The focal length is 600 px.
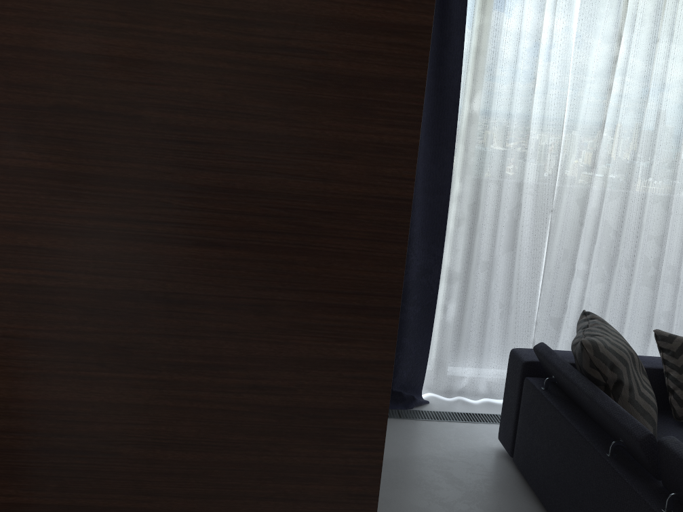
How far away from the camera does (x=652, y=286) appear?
342 cm

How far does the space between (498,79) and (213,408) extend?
2.40 meters

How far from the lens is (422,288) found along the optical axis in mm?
3260

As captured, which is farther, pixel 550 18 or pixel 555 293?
pixel 555 293

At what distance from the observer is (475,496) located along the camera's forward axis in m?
2.57

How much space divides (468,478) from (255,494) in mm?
1391

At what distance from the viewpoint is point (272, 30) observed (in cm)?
136

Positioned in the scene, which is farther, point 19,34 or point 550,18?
point 550,18

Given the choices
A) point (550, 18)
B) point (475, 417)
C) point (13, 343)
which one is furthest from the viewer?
point (475, 417)

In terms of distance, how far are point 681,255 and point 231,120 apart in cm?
299

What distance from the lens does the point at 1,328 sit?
145 cm

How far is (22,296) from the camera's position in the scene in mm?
1438

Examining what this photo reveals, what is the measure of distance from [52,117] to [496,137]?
95.0 inches

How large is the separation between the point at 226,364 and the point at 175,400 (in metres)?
0.16

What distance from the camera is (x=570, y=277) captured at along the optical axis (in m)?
3.34

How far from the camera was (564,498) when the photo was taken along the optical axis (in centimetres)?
233

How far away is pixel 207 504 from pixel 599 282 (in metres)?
2.61

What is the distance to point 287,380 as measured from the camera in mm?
1545

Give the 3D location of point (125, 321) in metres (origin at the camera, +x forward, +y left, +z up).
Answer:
(1.47, 0.52, -0.16)

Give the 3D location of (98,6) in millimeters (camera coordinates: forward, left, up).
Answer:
(1314, 552, 565)

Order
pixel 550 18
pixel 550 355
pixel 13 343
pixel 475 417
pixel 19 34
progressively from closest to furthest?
1. pixel 19 34
2. pixel 13 343
3. pixel 550 355
4. pixel 550 18
5. pixel 475 417

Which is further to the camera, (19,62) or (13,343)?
(13,343)

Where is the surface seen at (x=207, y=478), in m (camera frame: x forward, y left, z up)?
(1.58, 0.34, -0.56)
